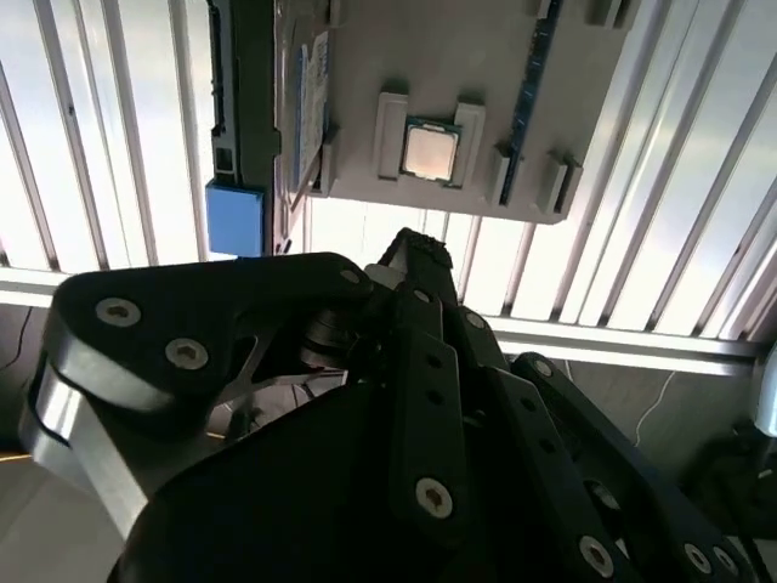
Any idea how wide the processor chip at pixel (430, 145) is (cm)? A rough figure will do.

Approximately 3 centimeters.

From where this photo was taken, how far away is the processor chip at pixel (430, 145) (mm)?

The depth is 301 millimeters.

